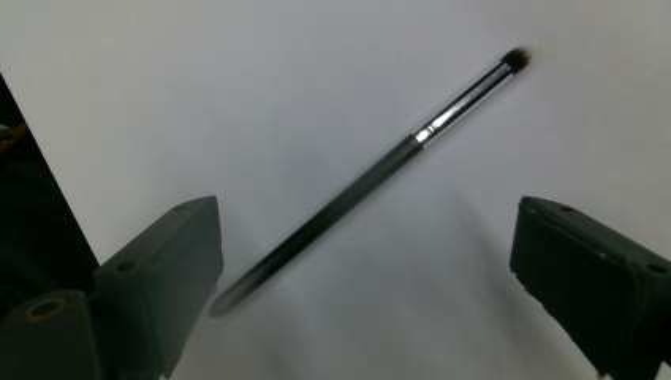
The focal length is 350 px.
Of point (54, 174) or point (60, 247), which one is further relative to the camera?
point (60, 247)

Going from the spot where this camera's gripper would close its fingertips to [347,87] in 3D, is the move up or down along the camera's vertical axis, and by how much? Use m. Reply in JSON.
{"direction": "up", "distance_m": 0.046}

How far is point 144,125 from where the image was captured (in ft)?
0.477

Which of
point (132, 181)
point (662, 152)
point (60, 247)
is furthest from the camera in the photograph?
point (60, 247)

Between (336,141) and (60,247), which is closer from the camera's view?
(336,141)

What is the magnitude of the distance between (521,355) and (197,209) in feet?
0.391

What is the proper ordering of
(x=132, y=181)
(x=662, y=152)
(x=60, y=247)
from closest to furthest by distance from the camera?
(x=662, y=152), (x=132, y=181), (x=60, y=247)

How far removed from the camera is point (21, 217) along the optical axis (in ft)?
0.733

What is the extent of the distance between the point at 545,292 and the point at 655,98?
90 mm

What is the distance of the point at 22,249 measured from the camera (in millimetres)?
201

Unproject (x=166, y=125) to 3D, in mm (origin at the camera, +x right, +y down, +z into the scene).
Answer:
(-71, -27, 144)

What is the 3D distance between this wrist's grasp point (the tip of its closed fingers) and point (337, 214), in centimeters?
1.7

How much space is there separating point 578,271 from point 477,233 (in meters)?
0.054

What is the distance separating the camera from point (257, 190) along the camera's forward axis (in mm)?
137

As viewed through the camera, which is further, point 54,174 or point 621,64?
point 54,174

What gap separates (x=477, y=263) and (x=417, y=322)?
31mm

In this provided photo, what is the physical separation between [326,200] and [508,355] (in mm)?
86

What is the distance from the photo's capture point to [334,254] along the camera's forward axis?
0.131 meters

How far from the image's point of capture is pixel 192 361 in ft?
0.448

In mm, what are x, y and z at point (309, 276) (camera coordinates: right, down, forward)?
(-10, 33, 132)

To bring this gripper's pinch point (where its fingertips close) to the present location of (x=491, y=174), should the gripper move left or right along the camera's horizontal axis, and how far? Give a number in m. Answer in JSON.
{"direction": "right", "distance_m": 0.048}

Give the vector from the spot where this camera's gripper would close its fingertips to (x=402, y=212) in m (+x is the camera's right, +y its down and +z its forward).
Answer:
(0.017, 0.002, 0.016)

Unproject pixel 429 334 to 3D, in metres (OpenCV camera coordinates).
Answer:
(0.035, 0.053, 0.125)

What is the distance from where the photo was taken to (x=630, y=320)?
0.197 feet

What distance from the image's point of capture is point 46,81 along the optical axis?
0.505ft

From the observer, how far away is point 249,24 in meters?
0.141

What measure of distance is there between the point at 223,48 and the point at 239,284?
0.315ft
